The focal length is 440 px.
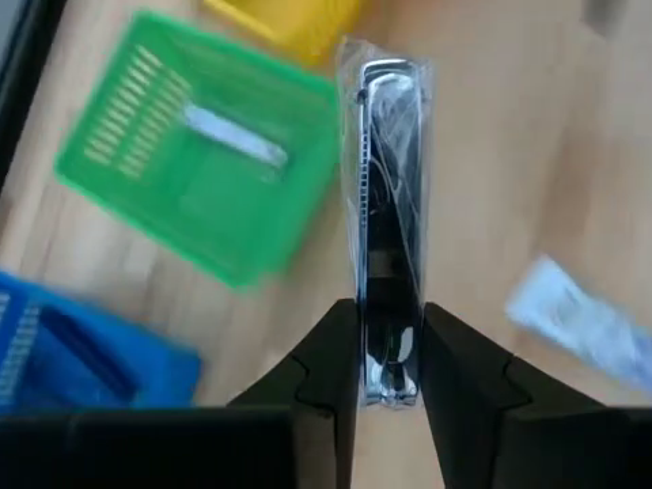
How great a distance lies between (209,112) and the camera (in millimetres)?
288

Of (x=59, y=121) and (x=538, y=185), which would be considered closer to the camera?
(x=538, y=185)

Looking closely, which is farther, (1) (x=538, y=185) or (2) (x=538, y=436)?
(1) (x=538, y=185)

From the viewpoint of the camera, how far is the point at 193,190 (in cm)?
29.6

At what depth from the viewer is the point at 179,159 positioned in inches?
11.92

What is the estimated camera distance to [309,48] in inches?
10.08

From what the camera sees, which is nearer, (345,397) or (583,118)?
(345,397)

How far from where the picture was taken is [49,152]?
344 millimetres

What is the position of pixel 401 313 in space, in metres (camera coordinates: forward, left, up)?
(0.092, -0.016, -0.015)

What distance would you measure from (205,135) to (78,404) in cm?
19.6

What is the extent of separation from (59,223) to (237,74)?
179 mm

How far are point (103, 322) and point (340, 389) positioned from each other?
218mm

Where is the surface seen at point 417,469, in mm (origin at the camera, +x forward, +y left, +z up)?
(231, -49, -121)

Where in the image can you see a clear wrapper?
[389, 231]

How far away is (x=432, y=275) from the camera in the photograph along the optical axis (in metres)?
0.245

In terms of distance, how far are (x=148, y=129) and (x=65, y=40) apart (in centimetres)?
13.9

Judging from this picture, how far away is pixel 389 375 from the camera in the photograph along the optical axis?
9.3 cm

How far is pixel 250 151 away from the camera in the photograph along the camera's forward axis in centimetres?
27.8
